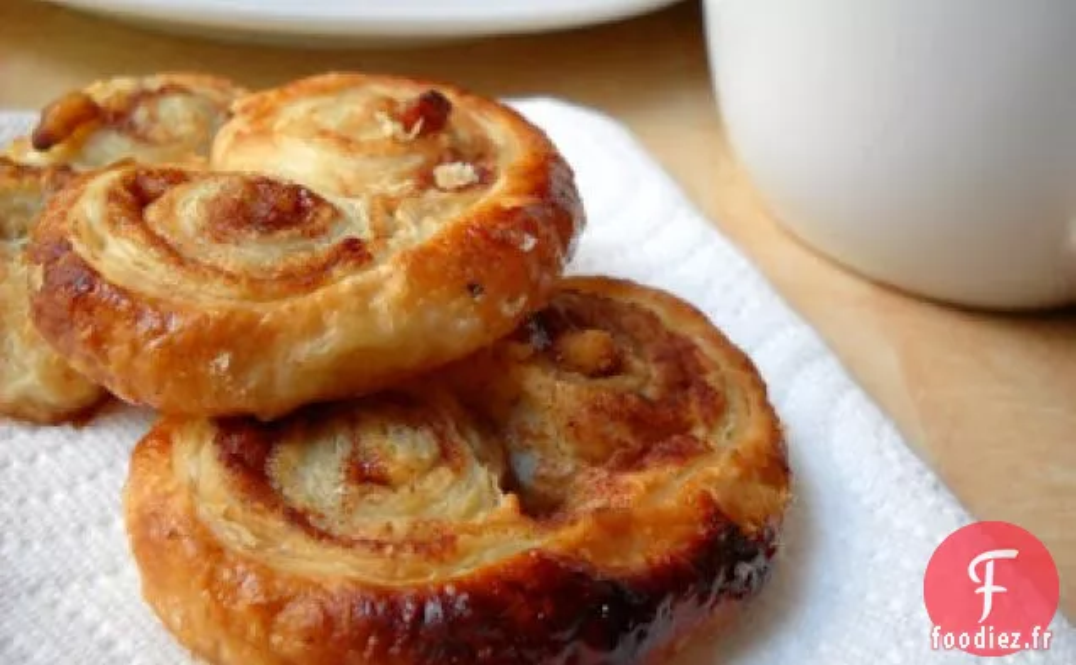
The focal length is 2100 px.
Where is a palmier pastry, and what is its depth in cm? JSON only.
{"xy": [310, 247], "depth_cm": 30.4}
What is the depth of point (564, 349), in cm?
32.1
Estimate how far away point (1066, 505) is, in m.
0.341
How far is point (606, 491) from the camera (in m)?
0.296
